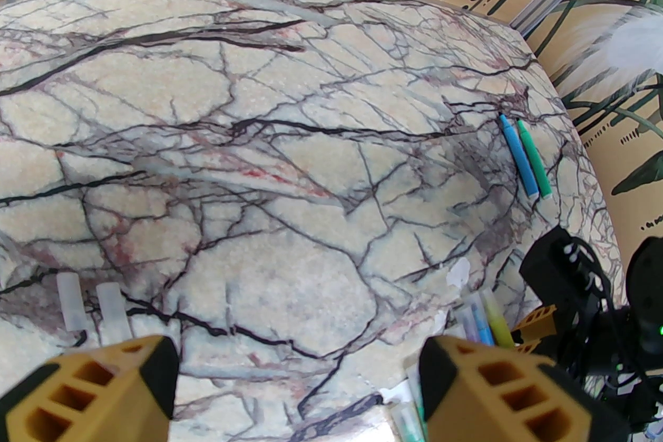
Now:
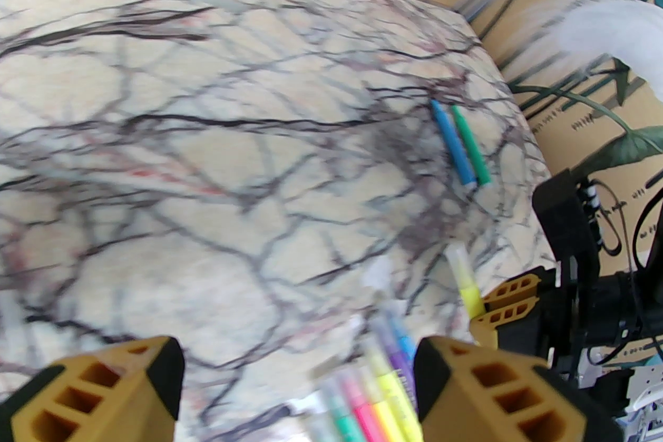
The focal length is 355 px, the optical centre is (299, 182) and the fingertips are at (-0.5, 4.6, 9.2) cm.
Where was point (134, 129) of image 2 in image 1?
[242, 132]
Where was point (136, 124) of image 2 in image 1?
[243, 127]
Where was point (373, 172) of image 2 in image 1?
[454, 180]
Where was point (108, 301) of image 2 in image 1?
[218, 294]
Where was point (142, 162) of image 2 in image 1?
[252, 163]
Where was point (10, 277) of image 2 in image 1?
[113, 270]
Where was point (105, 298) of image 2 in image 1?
[215, 291]
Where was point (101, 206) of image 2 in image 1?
[213, 203]
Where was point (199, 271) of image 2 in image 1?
[308, 266]
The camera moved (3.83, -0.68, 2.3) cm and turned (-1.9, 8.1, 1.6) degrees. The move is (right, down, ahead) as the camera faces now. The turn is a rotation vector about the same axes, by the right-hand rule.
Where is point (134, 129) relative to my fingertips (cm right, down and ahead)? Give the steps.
In image 1: (242, 132)
Lens distortion: too large to triangulate
Depth ≈ 23.1 cm
Right of the camera ≈ -11.9 cm
Down from the camera ≈ -3.8 cm
From the fingertips = (right, down, depth) − fingertips = (-11.9, -3.8, 23.1) − (-0.5, 4.6, 9.2) = (-11.4, -8.4, 13.9) cm
Is that point where the fingertips would close? no
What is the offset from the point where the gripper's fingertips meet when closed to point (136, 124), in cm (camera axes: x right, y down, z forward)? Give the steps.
In image 1: (243, 127)
Lens distortion: too large to triangulate
Depth ≈ 23.3 cm
Right of the camera ≈ -11.8 cm
Down from the camera ≈ -4.2 cm
From the fingertips = (right, down, depth) − fingertips = (-11.8, -4.2, 23.3) − (-0.5, 4.6, 9.2) = (-11.3, -8.8, 14.1) cm
Is that point where the fingertips would close? no
